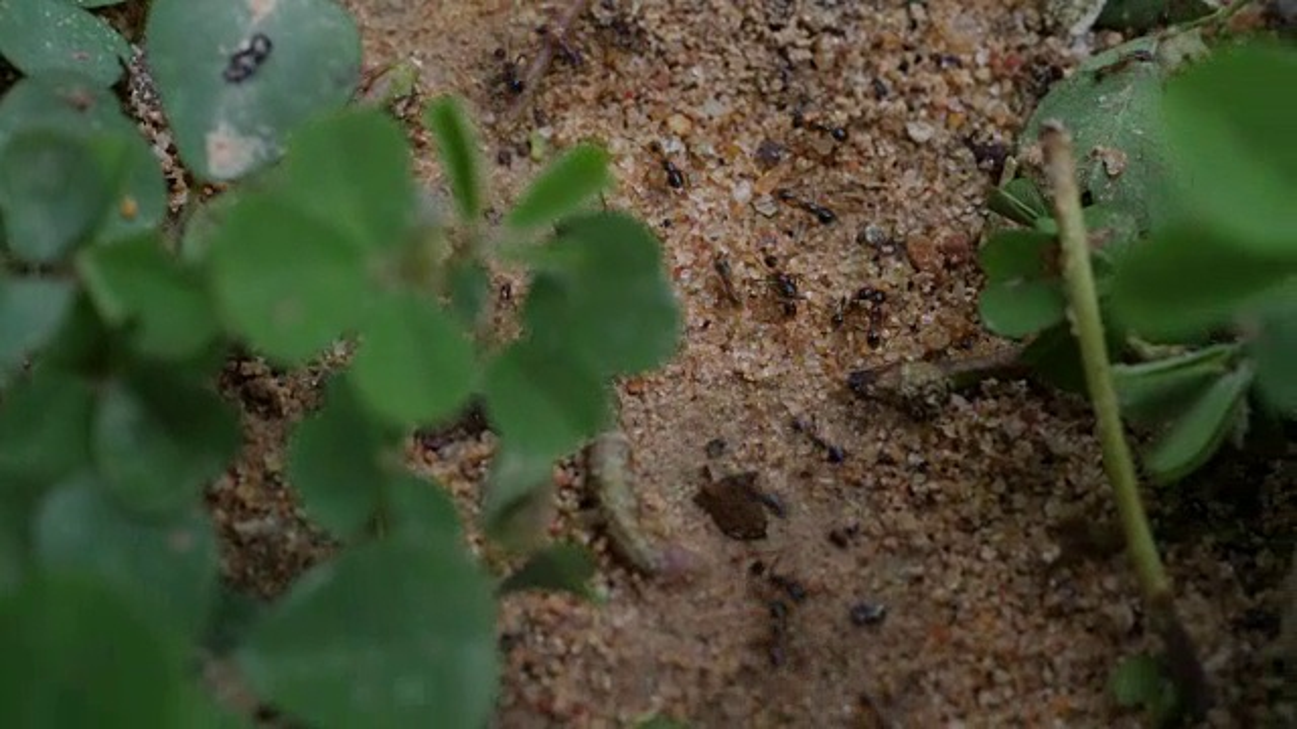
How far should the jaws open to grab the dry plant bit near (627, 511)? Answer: About 0.4 cm, judging by the image.
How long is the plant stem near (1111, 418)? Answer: 6.0 cm, roughly.
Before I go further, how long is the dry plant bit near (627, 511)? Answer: That's around 1.6 cm.
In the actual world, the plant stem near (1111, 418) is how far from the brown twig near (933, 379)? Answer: approx 3.2 cm
